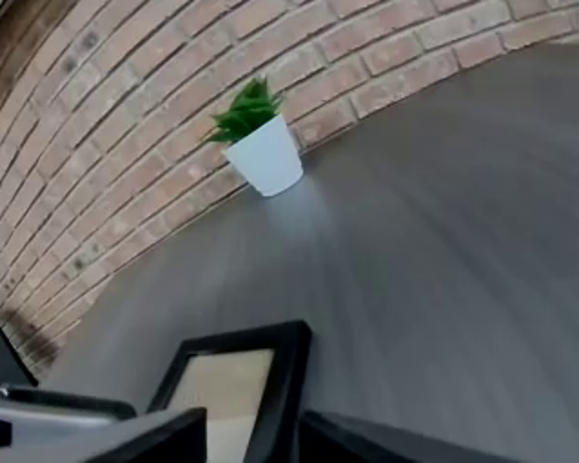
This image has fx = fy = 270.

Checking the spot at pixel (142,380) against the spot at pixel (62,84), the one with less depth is the spot at pixel (142,380).
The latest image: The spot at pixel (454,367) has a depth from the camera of 11 cm.
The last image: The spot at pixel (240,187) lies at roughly 60 cm from the camera.
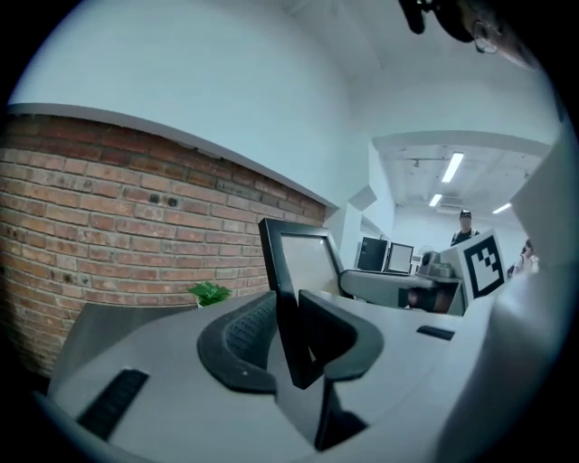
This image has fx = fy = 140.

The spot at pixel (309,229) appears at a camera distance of 15 cm.
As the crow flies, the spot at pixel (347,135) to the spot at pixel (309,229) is 139 cm.
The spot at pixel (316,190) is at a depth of 83 cm.
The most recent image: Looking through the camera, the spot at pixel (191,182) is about 48 cm away.
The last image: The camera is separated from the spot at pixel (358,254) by 182 cm.
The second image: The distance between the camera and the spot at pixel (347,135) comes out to 108 cm.
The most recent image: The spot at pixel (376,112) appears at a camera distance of 98 cm.
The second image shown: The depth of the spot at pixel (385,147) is 109 cm.
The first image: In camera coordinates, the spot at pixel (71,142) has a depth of 52 cm.
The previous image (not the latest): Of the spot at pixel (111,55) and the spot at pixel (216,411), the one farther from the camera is the spot at pixel (111,55).
